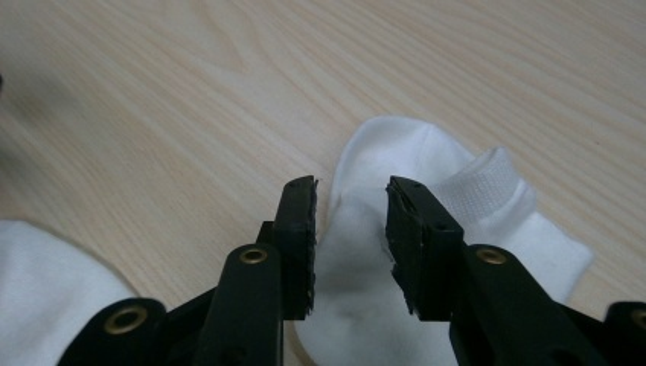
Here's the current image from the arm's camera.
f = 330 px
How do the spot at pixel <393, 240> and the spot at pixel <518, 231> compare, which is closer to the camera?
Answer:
spot at pixel <393, 240>
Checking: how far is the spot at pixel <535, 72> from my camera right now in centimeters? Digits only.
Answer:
17.8
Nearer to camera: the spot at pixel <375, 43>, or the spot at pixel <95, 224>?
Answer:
spot at pixel <95, 224>
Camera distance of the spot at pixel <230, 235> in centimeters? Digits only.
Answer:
12.6
